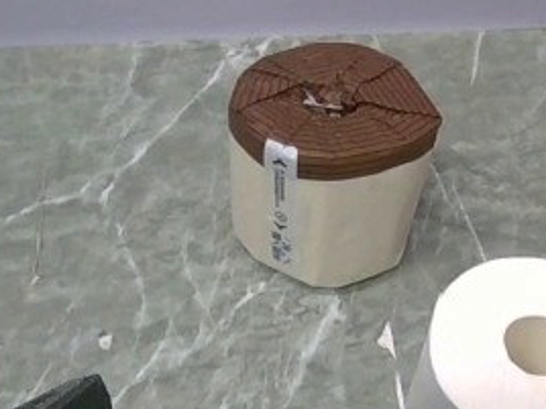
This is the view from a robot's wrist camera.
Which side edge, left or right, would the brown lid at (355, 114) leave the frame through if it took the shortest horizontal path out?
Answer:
right
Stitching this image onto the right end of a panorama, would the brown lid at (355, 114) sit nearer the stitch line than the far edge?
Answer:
no
